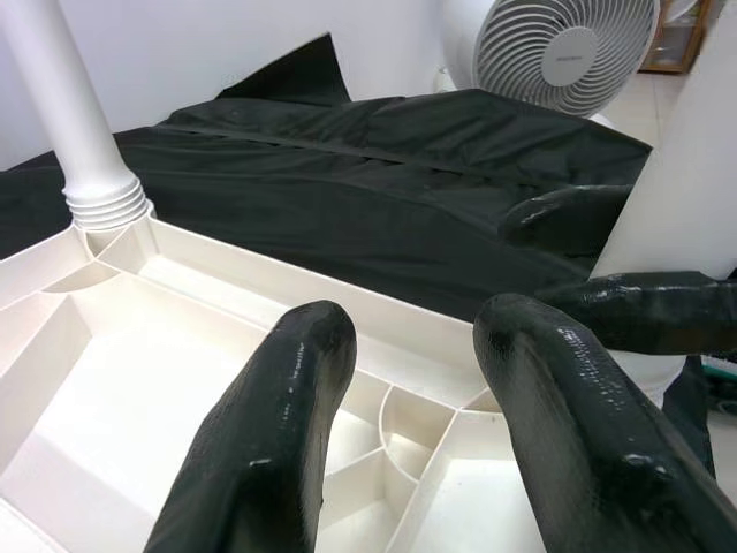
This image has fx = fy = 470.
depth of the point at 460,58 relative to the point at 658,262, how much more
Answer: 52.3 cm more distance.
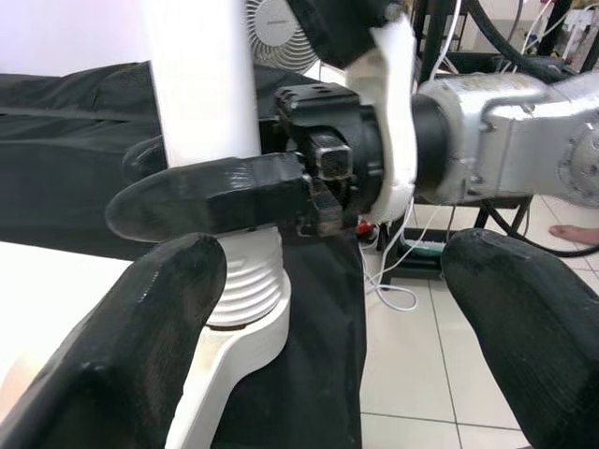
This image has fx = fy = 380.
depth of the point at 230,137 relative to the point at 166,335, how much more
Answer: 8.7 cm more distance.
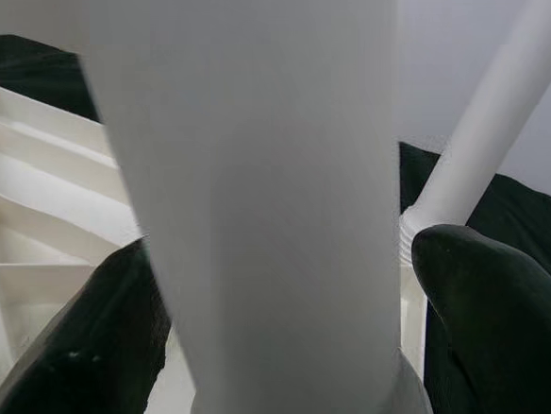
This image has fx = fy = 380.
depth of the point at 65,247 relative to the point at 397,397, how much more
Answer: 15.1 cm more distance.
